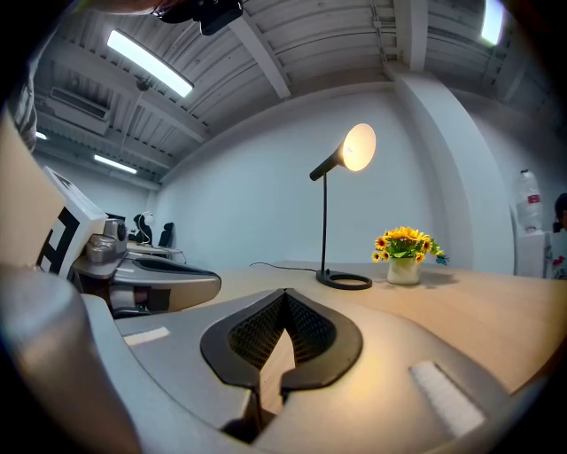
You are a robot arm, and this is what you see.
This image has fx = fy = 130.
- Please compare the point at (234,291) and the point at (288,211) and say which is nearer to the camera. Answer in a sentence.
- When the point at (234,291) and the point at (288,211) are compared by distance to the camera, the closer is the point at (234,291).
- Quick sanity check: the point at (370,185) more than 72 in out from the camera?
- No
- Is the distance from the camera to the point at (200,132) smaller than the distance from the camera to the point at (306,126)?
- No
- How far away from the viewer does the point at (294,218) sit? Answer in a sentence.
- Measured from the camera, the point at (294,218) is 46.4 in away.
- Distance of the point at (192,288) from the lens? Answer in a sentence.
- Relative to the camera, the point at (192,288) sits at a depth of 3.8 in.
